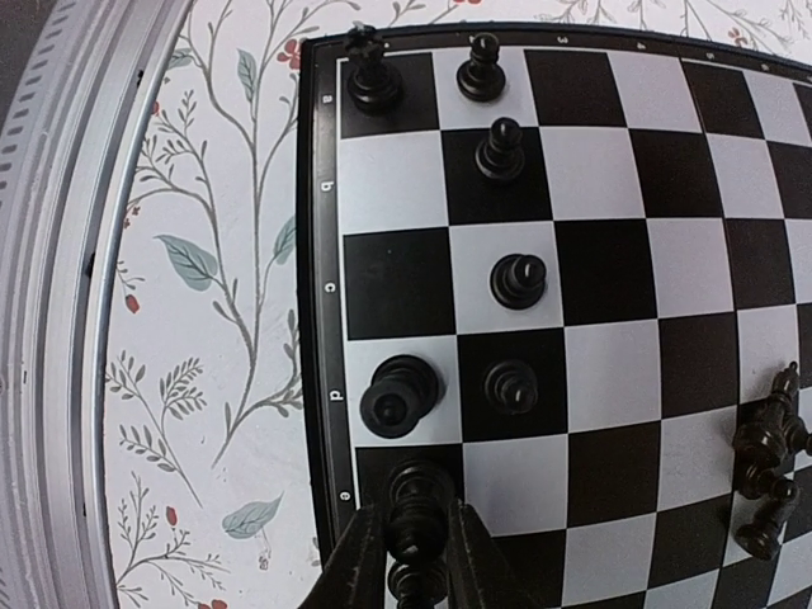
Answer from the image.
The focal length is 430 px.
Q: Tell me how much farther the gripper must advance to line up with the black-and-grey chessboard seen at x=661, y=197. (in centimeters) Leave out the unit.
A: 6.1
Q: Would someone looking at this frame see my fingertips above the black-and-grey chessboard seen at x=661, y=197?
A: no
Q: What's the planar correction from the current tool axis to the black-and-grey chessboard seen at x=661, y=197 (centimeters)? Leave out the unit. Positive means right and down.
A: 8.1, -6.6
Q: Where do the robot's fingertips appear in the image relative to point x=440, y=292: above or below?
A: below
